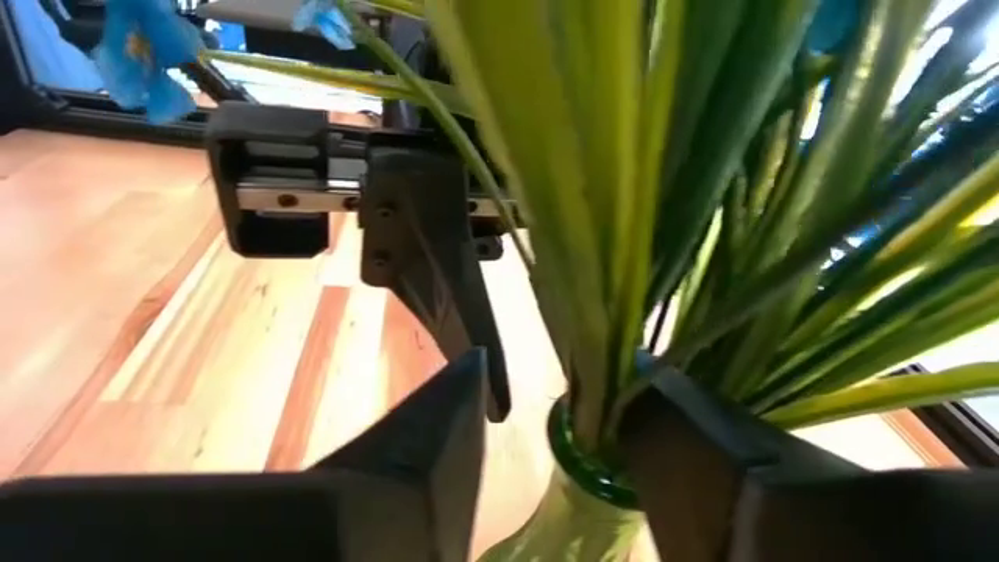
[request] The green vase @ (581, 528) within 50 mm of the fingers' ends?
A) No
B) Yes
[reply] B
